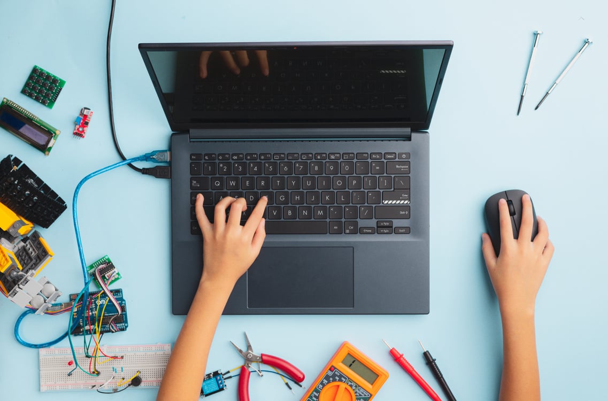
distance the blue wire @ <82, 258> to the wireless mouse @ <513, 211>:
0.546 metres.
the laptop @ <305, 168> depth (from camera):
0.669 metres.
range to the wireless mouse:
0.669 metres.
